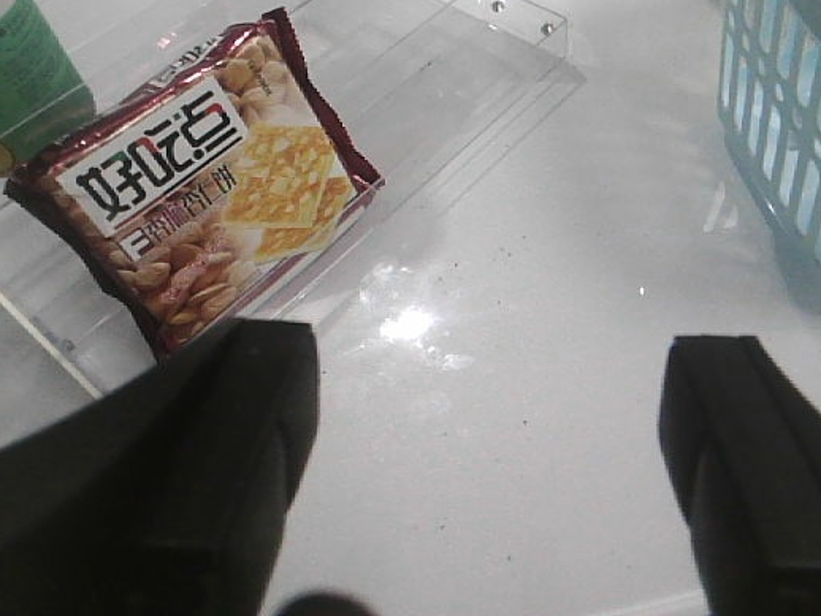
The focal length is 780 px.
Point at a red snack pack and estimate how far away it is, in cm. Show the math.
Location: (224, 173)
Endpoints: (89, 266), (328, 104)
Size in the image = √((328 - 89)² + (266 - 104)²) = 289 px
Real size ≈ 13.8 cm
Distance = focal length × real size / size in the image = 780 × 13.8 / 289 = 37.2 cm
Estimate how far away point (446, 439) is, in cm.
36.9
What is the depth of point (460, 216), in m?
0.453
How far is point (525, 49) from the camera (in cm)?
54.2
